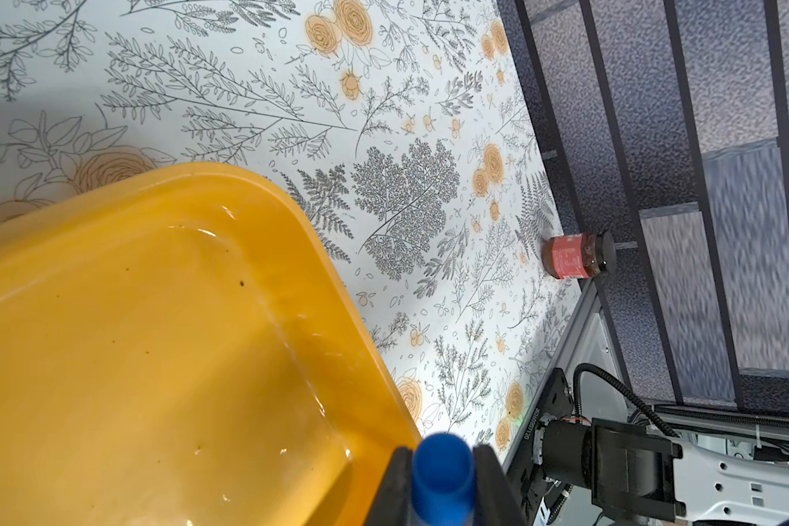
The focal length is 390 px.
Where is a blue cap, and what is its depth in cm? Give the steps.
Location: (441, 458)
Opposite edges: (412, 482), (474, 482)
Size in pixels = 474 − 412 = 62 px
Physical size ≈ 1.3 cm
Depth = focal length × physical size ÷ size in pixels = 390 × 1.3 ÷ 62 = 8.2 cm
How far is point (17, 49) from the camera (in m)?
0.170
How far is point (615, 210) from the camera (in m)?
0.617
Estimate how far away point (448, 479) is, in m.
0.079
